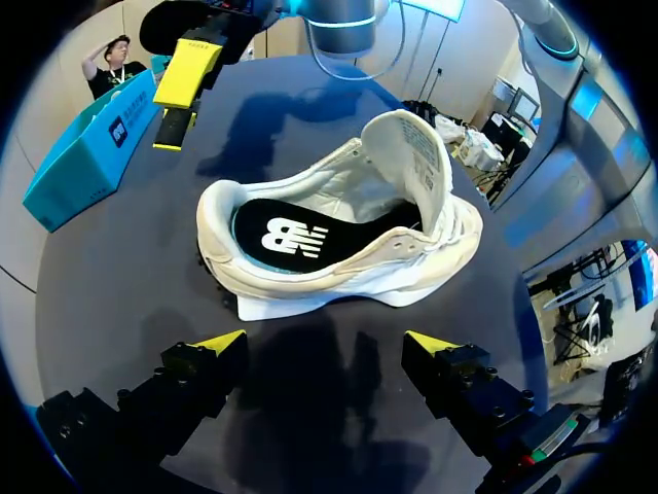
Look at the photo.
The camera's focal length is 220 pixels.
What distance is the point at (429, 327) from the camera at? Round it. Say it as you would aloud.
Eight inches
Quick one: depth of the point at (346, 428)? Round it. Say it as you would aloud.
Six inches
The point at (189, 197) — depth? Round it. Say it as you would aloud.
Ten inches
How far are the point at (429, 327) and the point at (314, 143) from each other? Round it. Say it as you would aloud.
Twelve inches
